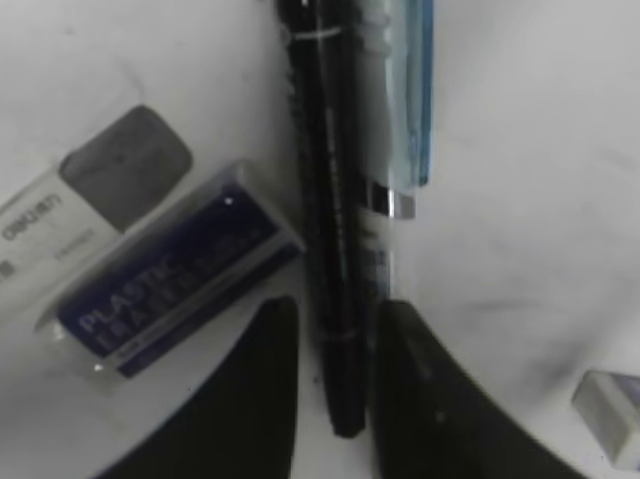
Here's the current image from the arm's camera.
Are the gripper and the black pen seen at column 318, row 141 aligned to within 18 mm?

Nope.

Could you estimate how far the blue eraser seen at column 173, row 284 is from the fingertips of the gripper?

About 33 mm.

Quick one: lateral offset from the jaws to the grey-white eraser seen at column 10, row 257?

Left: 57 mm.

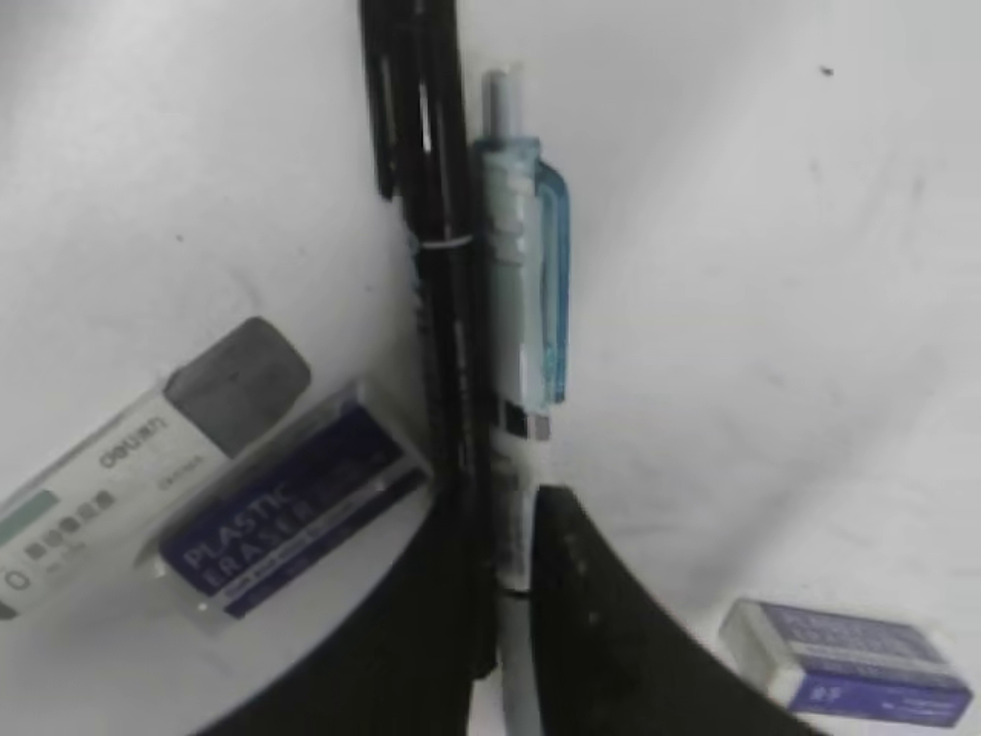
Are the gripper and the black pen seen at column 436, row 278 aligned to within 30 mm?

Nope.

